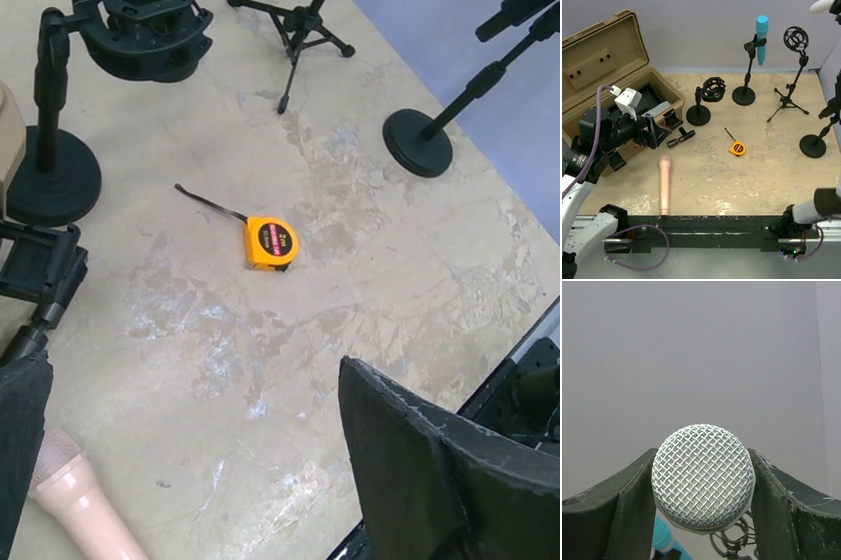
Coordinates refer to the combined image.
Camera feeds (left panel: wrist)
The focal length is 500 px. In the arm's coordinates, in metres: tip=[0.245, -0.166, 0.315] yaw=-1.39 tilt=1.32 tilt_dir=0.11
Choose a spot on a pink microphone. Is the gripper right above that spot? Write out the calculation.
Pink microphone: at (79, 503)
Where the gripper would land: (95, 475)
Gap right in the image ≈ -0.012 m
Gap up in the image ≈ -0.023 m
Image right, in the arm's axes = (cos(yaw), sin(yaw)) = (cos(-1.39), sin(-1.39)) = (0.180, -0.984)
Image up, in the arm's axes = (-sin(yaw), cos(yaw)) = (0.984, 0.180)
Move = gap right * image right + gap up * image up = -0.012 * (0.180, -0.984) + (-0.023) * (0.984, 0.180) = (-0.025, 0.008) m
New position = tip + move = (0.245, -0.166) + (-0.025, 0.008) = (0.220, -0.158) m
Distance to move = sqrt((-0.025)^2 + 0.008^2) = 0.026 m
Lined up (within 0.02 m)? 0.026 >= 0.02, so no
